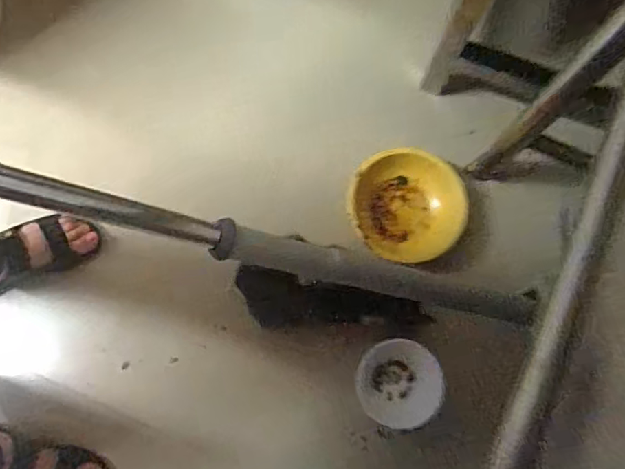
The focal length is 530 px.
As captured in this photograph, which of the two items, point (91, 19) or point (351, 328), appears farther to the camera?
point (91, 19)

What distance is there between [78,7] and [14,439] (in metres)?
0.825

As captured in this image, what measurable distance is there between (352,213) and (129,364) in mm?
450

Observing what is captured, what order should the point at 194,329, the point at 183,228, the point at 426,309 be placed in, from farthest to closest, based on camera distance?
the point at 194,329, the point at 426,309, the point at 183,228

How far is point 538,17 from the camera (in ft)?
3.225

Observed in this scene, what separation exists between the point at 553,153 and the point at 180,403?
2.311ft

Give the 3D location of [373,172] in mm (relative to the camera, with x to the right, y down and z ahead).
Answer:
(105, -106, 921)

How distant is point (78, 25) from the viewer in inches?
42.95

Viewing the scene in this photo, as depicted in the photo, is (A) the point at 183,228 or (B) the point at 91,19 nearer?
(A) the point at 183,228

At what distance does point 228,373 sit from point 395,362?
0.911 feet

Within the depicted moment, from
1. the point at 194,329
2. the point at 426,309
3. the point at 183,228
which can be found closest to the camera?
the point at 183,228

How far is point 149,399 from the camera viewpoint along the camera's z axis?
0.884 m

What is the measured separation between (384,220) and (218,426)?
44.9 centimetres

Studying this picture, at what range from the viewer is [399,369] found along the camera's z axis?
878 millimetres

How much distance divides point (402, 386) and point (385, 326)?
0.369ft

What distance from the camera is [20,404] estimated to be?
892mm

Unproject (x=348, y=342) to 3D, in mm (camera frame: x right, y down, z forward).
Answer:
(58, 175, 859)

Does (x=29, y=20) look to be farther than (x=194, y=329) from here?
Yes

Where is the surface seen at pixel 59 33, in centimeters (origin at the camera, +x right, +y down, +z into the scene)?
(-51.7, -41.1, 108.7)

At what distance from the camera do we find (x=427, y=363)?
2.853 ft

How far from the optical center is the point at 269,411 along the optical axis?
0.880 metres

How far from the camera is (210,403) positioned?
886 mm

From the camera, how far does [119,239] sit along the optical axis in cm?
97.8
